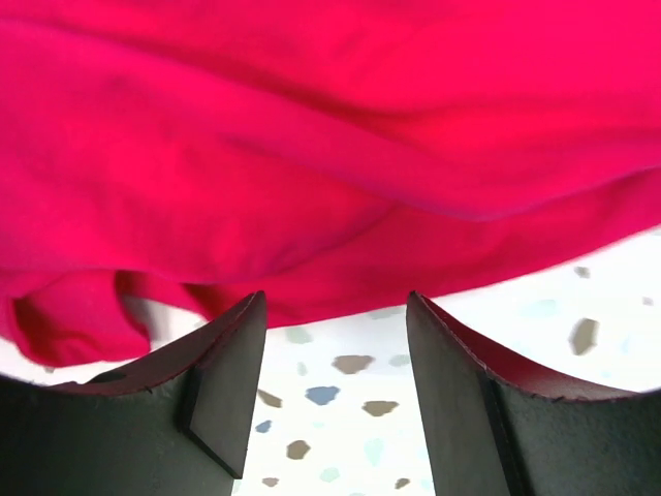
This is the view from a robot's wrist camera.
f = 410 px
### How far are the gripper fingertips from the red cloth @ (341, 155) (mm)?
roughly 57 mm

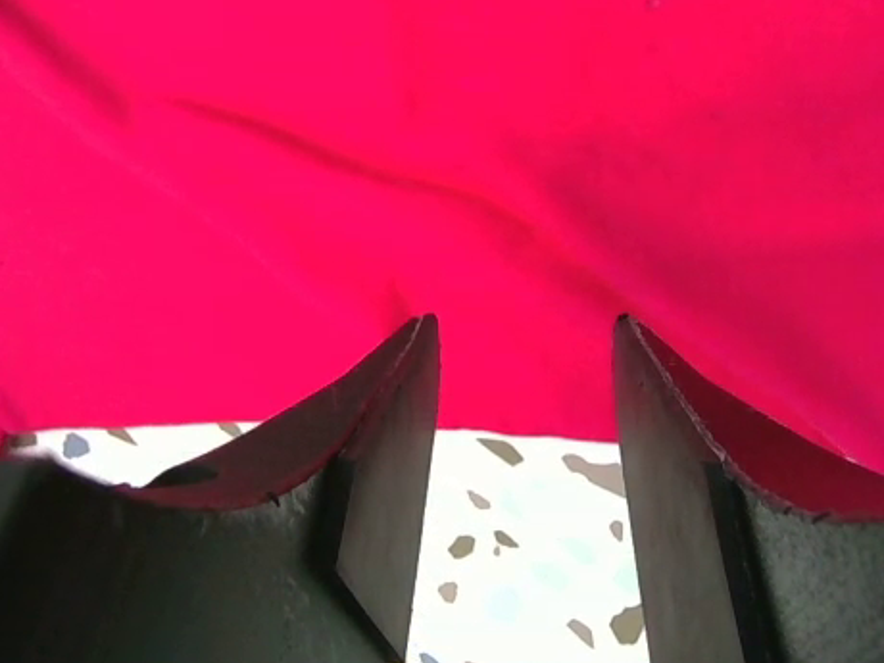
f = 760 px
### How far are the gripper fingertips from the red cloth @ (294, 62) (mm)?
roughly 156 mm

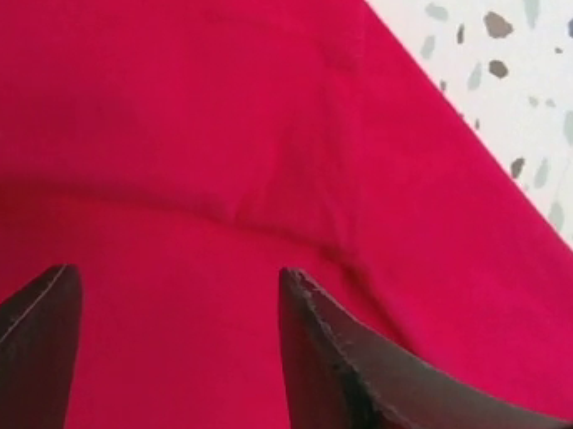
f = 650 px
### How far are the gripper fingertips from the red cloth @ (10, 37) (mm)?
roughly 94 mm

